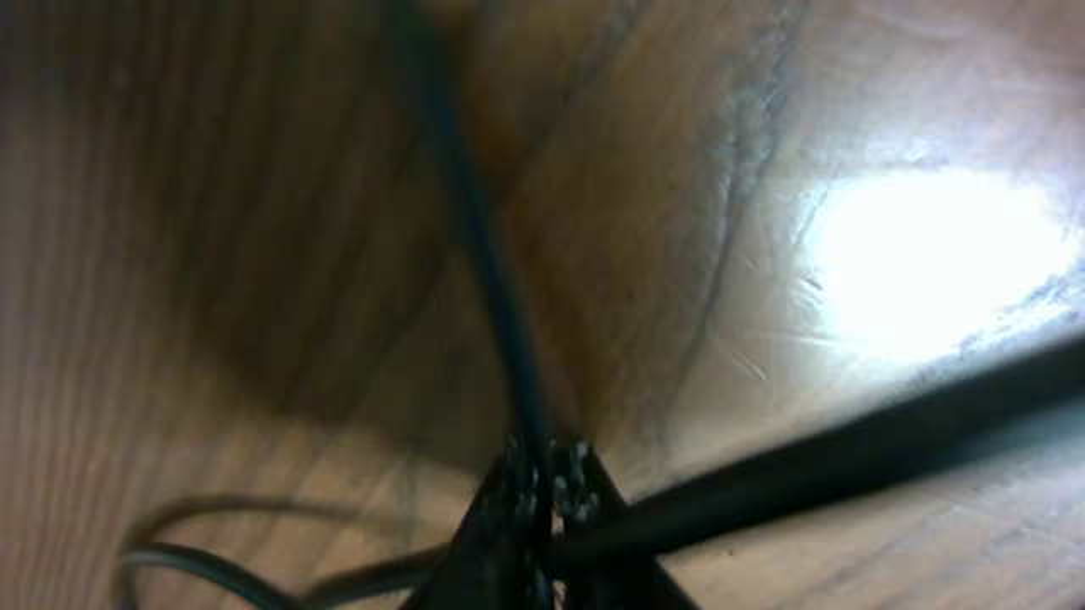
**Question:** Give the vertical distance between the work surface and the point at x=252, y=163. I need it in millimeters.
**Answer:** 0

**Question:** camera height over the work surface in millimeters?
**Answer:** 71

